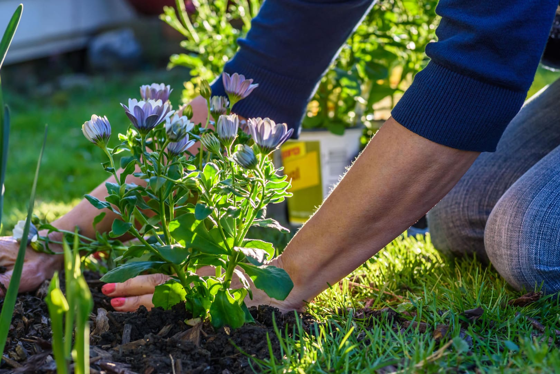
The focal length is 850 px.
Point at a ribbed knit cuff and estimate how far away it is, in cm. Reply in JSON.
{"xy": [457, 109], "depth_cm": 74.9}
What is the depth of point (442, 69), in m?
0.756
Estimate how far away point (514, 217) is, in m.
0.875
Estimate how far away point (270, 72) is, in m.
0.968
